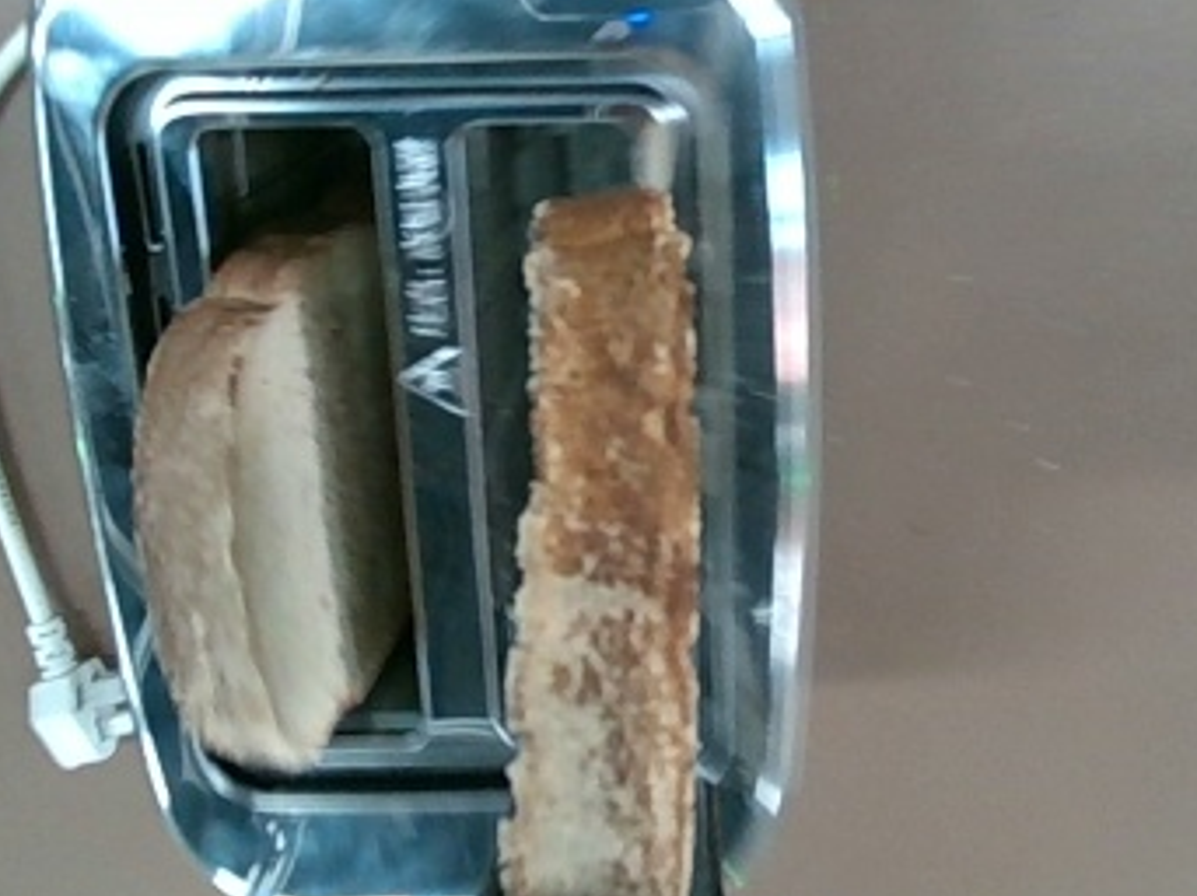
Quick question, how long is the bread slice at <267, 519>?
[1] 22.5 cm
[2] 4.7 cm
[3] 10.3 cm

[3]

